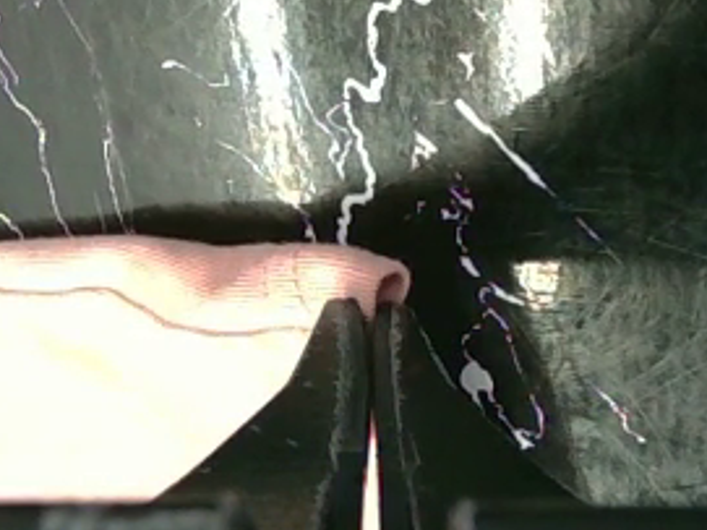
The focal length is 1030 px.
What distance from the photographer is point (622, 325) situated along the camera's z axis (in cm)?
14.9

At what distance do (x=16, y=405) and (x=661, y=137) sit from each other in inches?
6.15

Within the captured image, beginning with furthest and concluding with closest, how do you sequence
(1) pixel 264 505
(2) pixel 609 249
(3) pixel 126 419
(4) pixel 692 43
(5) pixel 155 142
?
(3) pixel 126 419 > (5) pixel 155 142 > (2) pixel 609 249 > (4) pixel 692 43 > (1) pixel 264 505

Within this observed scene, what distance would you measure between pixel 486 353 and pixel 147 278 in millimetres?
62

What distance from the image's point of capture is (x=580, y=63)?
13.0cm

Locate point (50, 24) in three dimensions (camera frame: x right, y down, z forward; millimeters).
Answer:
(-52, -41, 175)

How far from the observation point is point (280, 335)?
0.566 feet

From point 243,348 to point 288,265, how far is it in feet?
0.071

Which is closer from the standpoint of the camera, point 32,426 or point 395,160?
point 395,160

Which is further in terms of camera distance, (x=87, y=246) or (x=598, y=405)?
(x=87, y=246)

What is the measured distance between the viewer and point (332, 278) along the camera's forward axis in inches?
6.29

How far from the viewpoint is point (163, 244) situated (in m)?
0.185

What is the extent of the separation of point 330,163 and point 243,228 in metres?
0.025

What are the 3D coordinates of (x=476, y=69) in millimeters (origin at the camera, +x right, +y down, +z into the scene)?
(17, -27, 138)

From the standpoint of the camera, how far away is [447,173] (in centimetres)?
15.0

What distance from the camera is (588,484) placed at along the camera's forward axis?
16.9cm

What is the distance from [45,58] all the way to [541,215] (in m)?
0.093

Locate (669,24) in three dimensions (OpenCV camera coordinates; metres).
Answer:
(0.039, -0.029, 0.122)

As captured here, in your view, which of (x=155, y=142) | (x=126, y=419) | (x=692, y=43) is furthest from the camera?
(x=126, y=419)

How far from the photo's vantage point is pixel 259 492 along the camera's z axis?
3.29 inches

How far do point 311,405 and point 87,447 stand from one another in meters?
0.132

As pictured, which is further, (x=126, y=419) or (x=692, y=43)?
(x=126, y=419)

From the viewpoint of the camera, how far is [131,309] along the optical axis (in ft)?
0.620
